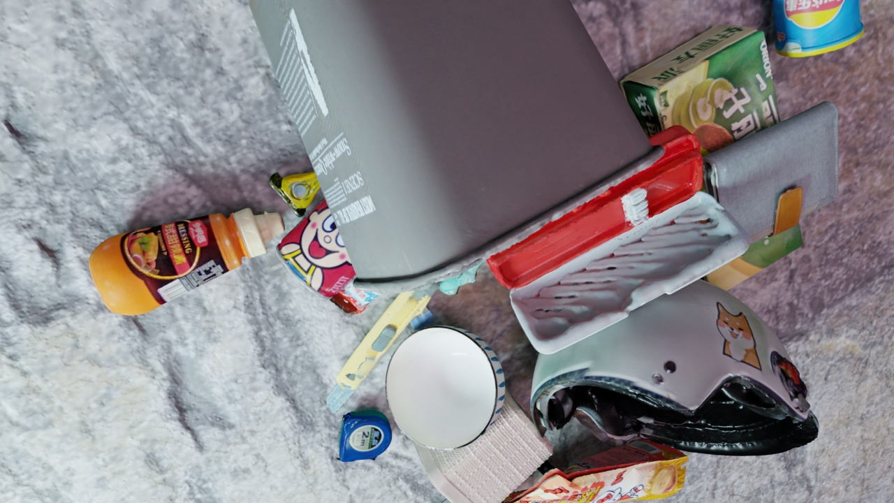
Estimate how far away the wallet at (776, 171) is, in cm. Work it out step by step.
Opposite edges: (707, 190), (838, 127)
Actual span parallel to the image plane ≈ 13.3 cm
Span in the image = √((838 − 707)² + (190 − 127)²) = 145 px
Focal length ≈ 640 px
Depth = focal length × actual span / span in the image = 640 × 13.3 / 145 = 58.7 cm
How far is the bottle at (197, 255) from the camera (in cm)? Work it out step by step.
Opposite edges: (102, 301), (278, 213)
Actual span parallel to the image plane ≈ 16.1 cm
Span in the image = √((278 − 102)² + (301 − 213)²) = 197 px
Depth = focal length × actual span / span in the image = 640 × 16.1 / 197 = 52.3 cm
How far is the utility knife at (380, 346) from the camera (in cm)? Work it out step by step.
Opposite edges: (436, 283), (329, 408)
Actual span parallel to the image plane ≈ 15.9 cm
Span in the image = √((436 − 329)² + (408 − 283)²) = 165 px
Depth = focal length × actual span / span in the image = 640 × 15.9 / 165 = 61.7 cm
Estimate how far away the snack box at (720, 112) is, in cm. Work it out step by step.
Opposite edges: (683, 43), (778, 260)
Actual span parallel to the image plane ≈ 23.0 cm
Span in the image = √((778 − 683)² + (260 − 43)²) = 237 px
Depth = focal length × actual span / span in the image = 640 × 23.0 / 237 = 62.1 cm
